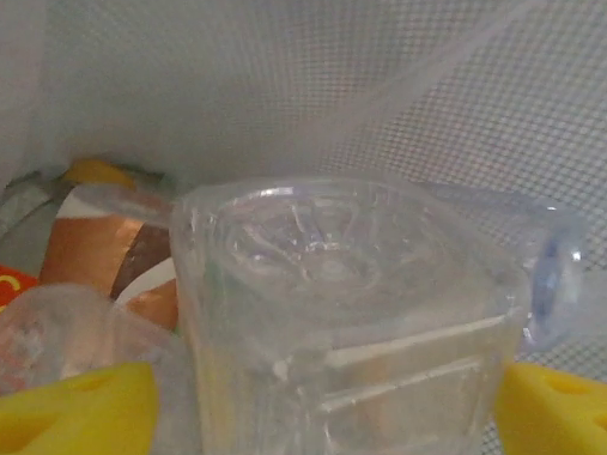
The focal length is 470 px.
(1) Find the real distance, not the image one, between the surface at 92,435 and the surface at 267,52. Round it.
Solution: 5 in
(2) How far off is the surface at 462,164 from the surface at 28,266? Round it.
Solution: Roughly 8 in in a straight line.
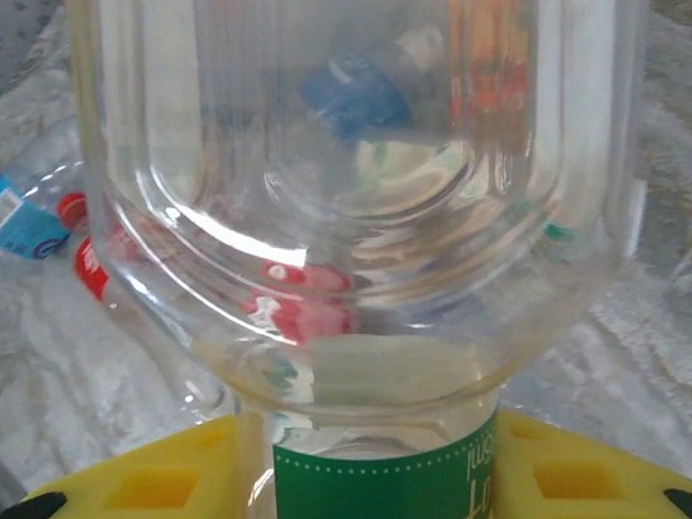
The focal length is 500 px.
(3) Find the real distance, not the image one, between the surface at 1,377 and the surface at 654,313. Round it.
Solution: 20 in
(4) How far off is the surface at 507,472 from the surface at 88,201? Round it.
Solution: Roughly 17 in in a straight line.
